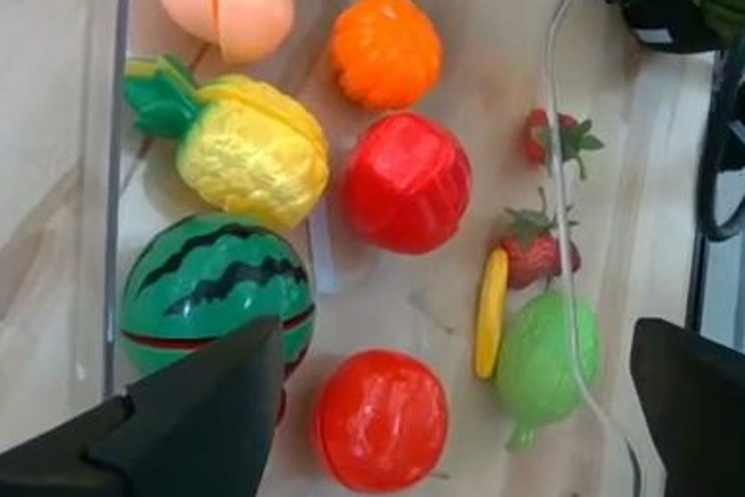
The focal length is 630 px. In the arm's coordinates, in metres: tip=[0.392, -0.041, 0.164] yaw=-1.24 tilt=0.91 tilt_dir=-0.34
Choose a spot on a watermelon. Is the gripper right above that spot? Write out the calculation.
Watermelon: pixel (219, 291)
Going straight down, the gripper lands at: (166, 392)
Error right in the picture ~ -0.007 m (measured in the arm's xy plane; from this camera angle, the point appears right of the landing spot)
Error up in the picture ~ 0.026 m
Picture right, in the arm's axes = (cos(yaw), sin(yaw)) = (cos(-1.24), sin(-1.24)) = (0.325, -0.946)
Picture up, in the arm's axes = (-sin(yaw), cos(yaw)) = (0.946, 0.325)
Move = error right * picture right + error up * picture up = -0.007 * (0.325, -0.946) + 0.026 * (0.946, 0.325) = (0.022, 0.015) m
New position = tip + move = (0.392, -0.041) + (0.022, 0.015) = (0.414, -0.026) m
Distance to move = sqrt(0.022**2 + 0.015**2) = 0.027 m
Lined up (within 0.02 m)? 0.027 >= 0.02, so no
